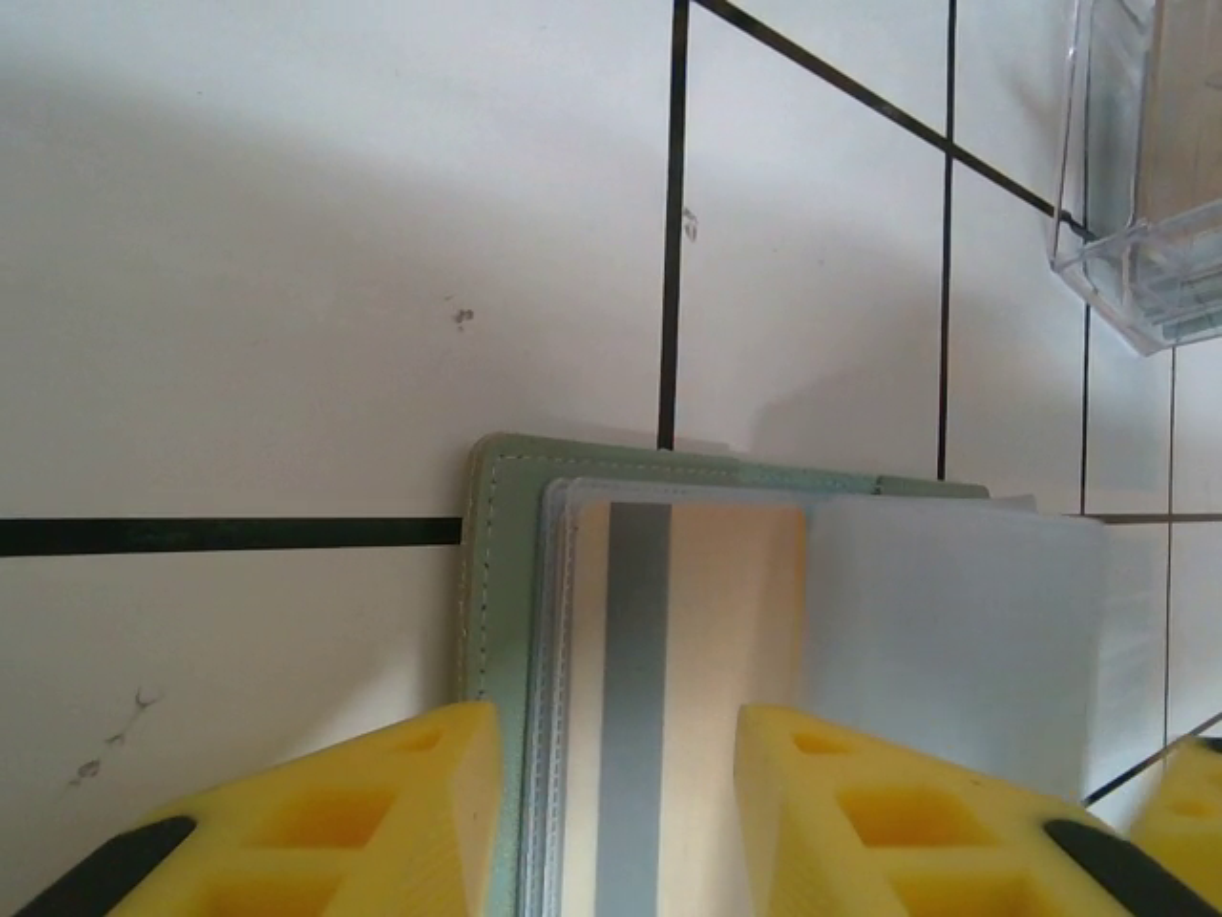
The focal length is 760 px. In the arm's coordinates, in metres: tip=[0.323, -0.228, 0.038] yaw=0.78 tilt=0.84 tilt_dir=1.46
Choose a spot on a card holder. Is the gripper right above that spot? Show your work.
Card holder: at (493, 572)
Going straight down, the gripper lands at: (522, 700)
Offset right in the image ~ -0.003 m
Offset up in the image ~ 0.018 m
Image right, in the arm's axes = (cos(yaw), sin(yaw)) = (cos(0.78), sin(0.78)) = (0.711, 0.703)
Image up, in the arm's axes = (-sin(yaw), cos(yaw)) = (-0.703, 0.711)
Move = offset right * image right + offset up * image up = -0.003 * (0.711, 0.703) + 0.018 * (-0.703, 0.711) = (-0.015, 0.011) m
Target = tip + move = (0.323, -0.228) + (-0.015, 0.011) = (0.308, -0.217) m
Distance to move = sqrt((-0.015)**2 + 0.011**2) = 0.019 m
Lined up (within 0.02 m)? 0.019 < 0.02, so yes
